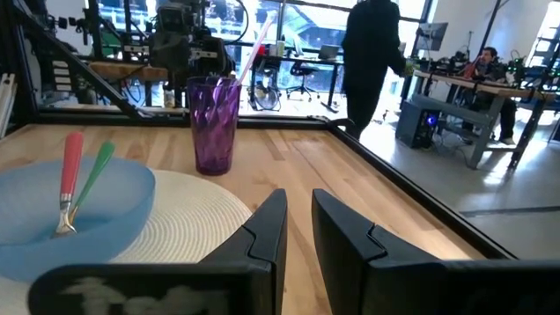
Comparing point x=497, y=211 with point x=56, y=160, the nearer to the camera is point x=56, y=160.
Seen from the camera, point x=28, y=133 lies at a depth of 576 millimetres.
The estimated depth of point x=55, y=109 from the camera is 678 millimetres.
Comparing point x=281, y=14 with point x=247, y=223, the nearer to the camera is point x=247, y=223.
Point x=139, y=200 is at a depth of 344 millimetres.
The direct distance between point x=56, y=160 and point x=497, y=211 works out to 2809 millimetres.
